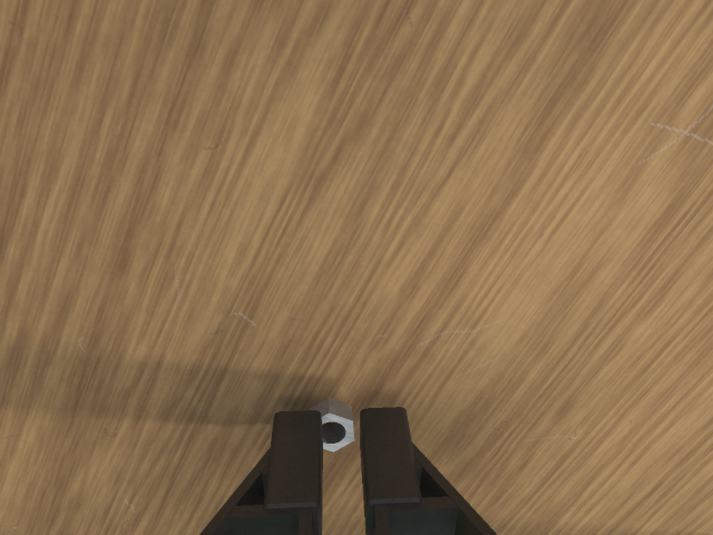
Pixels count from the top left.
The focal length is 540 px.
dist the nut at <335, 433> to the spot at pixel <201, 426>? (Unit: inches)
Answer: About 1.2 inches.
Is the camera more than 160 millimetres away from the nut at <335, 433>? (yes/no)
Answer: No.
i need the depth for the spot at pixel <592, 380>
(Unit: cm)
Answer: About 11.9 centimetres.
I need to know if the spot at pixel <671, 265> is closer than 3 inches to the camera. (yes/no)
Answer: No.
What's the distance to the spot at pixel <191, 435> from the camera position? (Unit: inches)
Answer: About 4.7 inches.
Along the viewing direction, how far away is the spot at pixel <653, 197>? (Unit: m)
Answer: About 0.101 metres.
